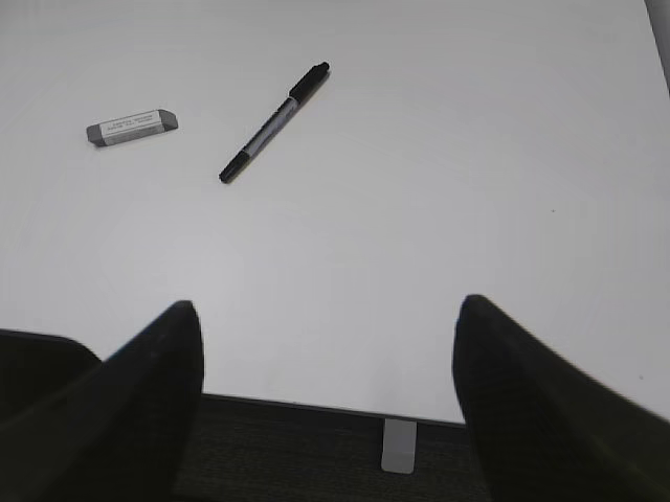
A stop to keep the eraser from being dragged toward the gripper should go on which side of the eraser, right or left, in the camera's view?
right
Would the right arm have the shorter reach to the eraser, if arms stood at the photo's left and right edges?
no
